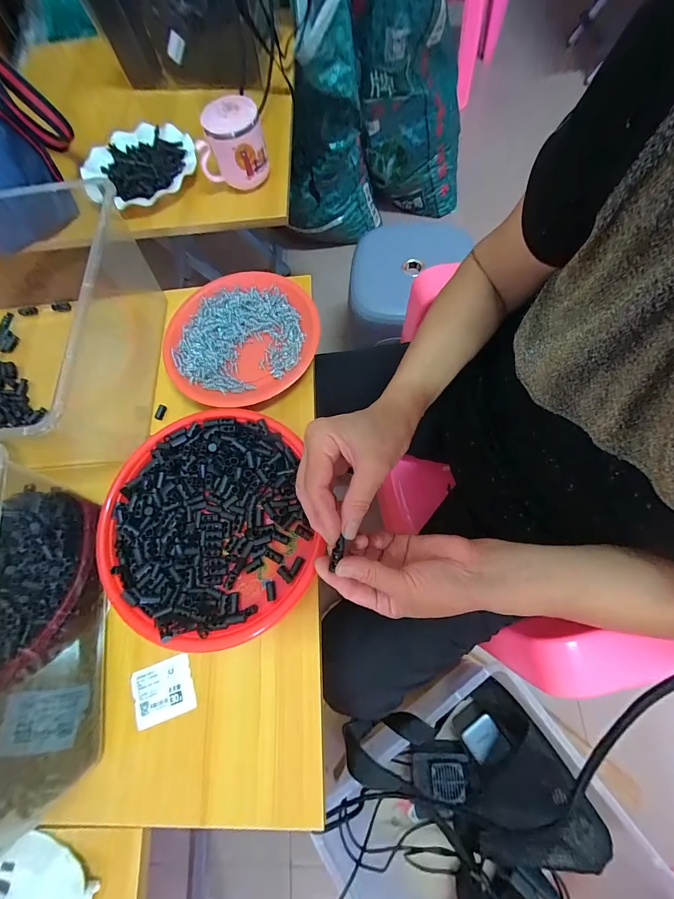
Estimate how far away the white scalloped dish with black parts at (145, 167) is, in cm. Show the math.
Endpoints: (79, 168), (197, 168)
Real size ≈ 19.3 cm
Apparent size = 197 − 79 = 118 px
Focal length ≈ 340 px
Distance = focal length × real size / apparent size = 340 × 19.3 / 118 = 55.6 cm
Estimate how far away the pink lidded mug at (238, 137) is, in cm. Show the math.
Endpoints: (235, 94), (236, 190)
Real size ≈ 14.1 cm
Apparent size = √((236 − 235)² + (190 − 94)²) = 96 px
Distance = focal length × real size / apparent size = 340 × 14.1 / 96 = 49.9 cm
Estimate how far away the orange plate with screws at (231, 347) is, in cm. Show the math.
Endpoints: (163, 338), (319, 338)
Real size ≈ 19.9 cm
Apparent size = 319 − 163 = 156 px
Distance = focal length × real size / apparent size = 340 × 19.9 / 156 = 43.4 cm
